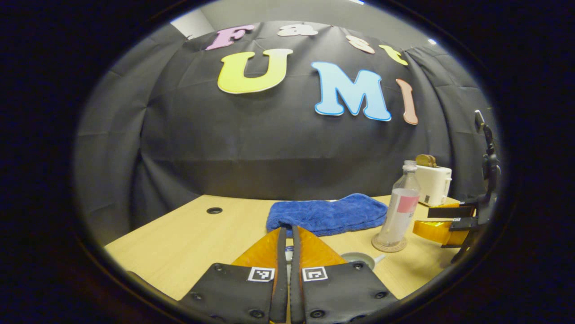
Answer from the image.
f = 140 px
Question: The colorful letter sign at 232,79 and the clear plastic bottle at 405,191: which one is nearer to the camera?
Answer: the clear plastic bottle

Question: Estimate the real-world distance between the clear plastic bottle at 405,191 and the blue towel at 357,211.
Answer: 8.0 inches

